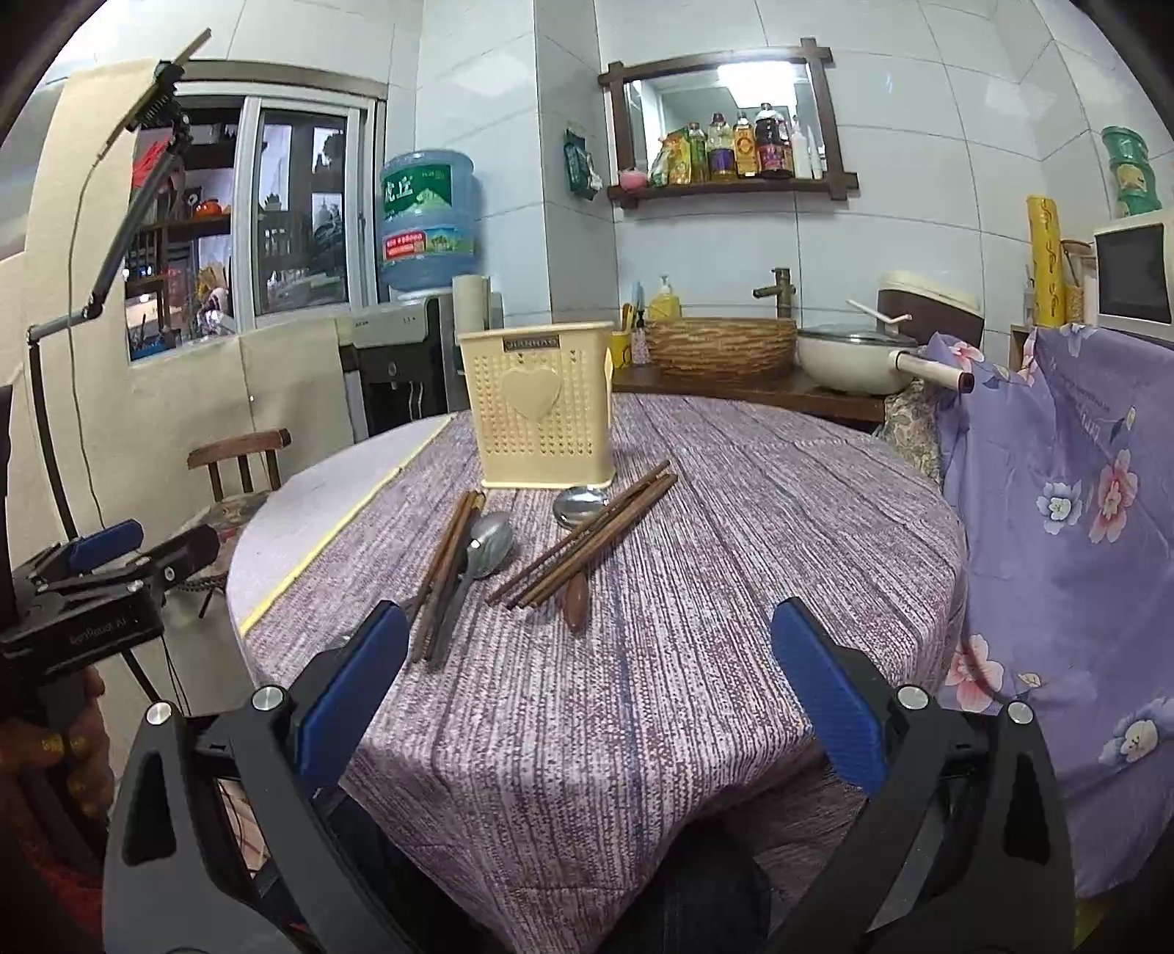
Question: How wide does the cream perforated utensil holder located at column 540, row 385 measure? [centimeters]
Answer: About 13.4cm.

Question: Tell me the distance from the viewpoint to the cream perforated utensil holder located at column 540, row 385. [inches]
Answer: About 15.9in.

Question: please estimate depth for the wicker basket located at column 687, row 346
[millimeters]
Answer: About 947mm.

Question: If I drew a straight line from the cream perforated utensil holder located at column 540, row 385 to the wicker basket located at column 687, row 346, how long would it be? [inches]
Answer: About 25.0in.

